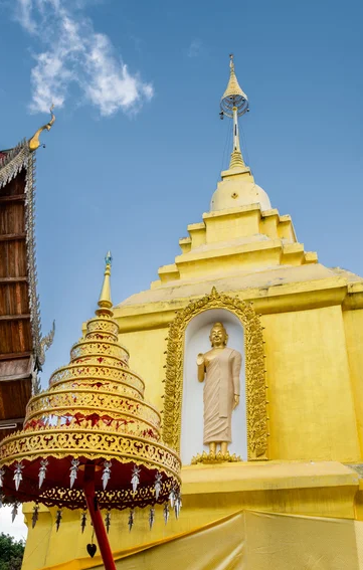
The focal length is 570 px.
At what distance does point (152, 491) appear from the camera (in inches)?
217

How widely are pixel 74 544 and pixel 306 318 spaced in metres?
4.18

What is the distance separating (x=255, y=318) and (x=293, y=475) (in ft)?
8.07

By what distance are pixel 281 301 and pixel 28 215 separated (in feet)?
12.8

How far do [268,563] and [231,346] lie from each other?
3.30 meters

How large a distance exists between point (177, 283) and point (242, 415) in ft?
11.1

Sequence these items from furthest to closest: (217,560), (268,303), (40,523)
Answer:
(268,303)
(40,523)
(217,560)

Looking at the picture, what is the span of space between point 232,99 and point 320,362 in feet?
34.8

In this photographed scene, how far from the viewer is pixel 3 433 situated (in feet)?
33.5

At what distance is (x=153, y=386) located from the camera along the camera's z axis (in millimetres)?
8241

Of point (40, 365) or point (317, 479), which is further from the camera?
point (40, 365)

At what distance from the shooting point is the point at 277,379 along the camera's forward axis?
770 cm

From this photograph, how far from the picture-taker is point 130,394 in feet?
16.1

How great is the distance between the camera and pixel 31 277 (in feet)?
29.4

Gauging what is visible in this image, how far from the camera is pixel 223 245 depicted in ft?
36.0

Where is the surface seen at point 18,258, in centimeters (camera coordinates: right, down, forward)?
(-251, -40, 885)

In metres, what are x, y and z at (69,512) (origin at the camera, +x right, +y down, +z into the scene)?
(-1.31, 2.66, 6.72)

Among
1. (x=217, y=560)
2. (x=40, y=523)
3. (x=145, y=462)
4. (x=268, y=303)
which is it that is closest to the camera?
(x=145, y=462)

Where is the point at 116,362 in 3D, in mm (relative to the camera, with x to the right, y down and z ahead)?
(-591, 700, 5191)

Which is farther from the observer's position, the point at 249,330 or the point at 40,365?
the point at 40,365

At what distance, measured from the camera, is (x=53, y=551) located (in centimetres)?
658

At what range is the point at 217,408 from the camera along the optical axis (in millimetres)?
7506
